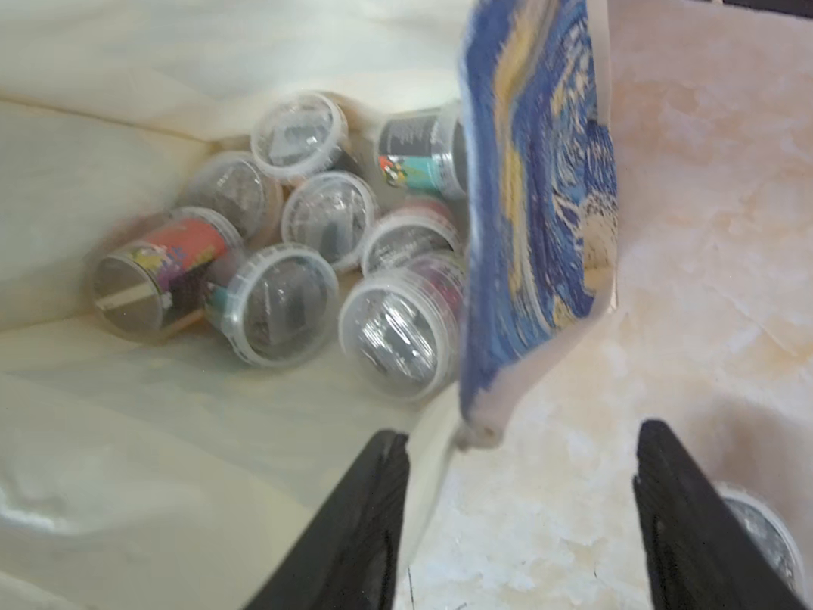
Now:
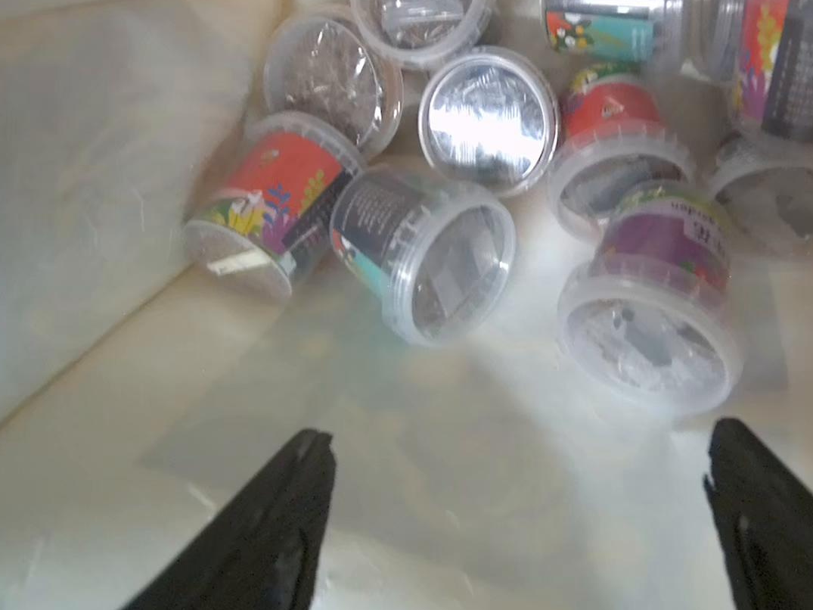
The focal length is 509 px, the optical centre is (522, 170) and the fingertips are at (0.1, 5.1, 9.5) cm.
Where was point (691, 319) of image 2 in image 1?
[424, 310]
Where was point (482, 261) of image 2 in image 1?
[309, 313]
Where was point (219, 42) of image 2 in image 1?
[159, 158]
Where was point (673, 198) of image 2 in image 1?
[443, 259]
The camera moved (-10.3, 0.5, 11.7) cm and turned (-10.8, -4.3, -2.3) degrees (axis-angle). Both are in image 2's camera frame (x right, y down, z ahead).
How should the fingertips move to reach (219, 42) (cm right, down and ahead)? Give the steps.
Match in image 1: (159, 158)
Lens distortion: small, but non-square pixels can throw off triangulation
Depth by eye ~ 25.5 cm
Right of the camera ~ -15.2 cm
Down from the camera ~ -6.0 cm
Offset = (right, down, depth) - fingertips = (-15.2, -6.0, 25.5) - (0.1, 5.1, 9.5) = (-15.3, -11.1, 16.0) cm
Would closing now pinch that exact spot? no
